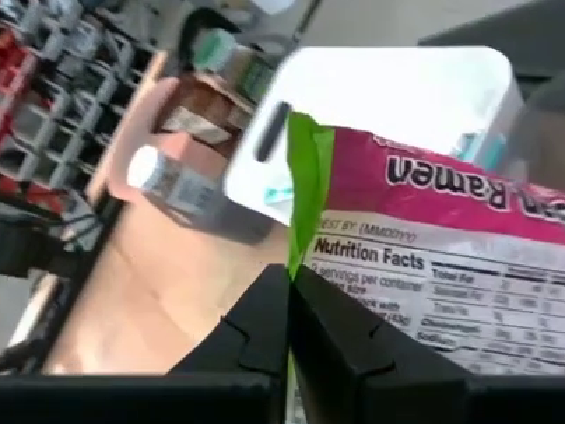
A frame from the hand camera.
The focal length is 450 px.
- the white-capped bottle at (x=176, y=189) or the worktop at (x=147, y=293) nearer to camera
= white-capped bottle
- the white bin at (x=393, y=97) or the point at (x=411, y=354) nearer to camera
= point at (x=411, y=354)
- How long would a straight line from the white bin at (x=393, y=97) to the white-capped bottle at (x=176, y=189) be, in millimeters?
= 228
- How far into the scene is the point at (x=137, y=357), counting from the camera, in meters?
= 0.522
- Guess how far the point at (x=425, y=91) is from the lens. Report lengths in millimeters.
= 297
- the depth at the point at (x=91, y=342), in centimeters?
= 61.2
